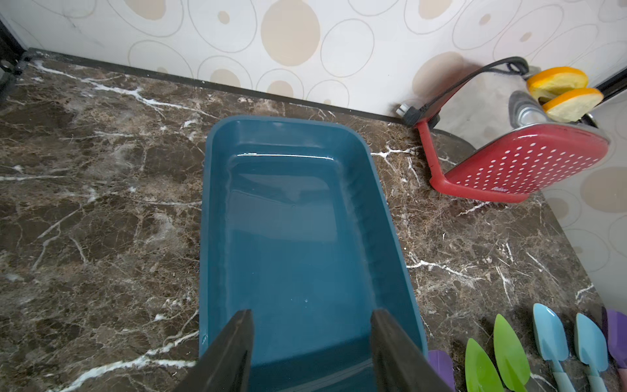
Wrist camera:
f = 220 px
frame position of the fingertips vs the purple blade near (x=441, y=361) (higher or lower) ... higher
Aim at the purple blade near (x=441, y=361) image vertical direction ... down
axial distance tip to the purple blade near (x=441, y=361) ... 0.118 metres
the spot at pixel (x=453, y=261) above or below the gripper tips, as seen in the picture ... above
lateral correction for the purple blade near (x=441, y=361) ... right by 0.187 metres
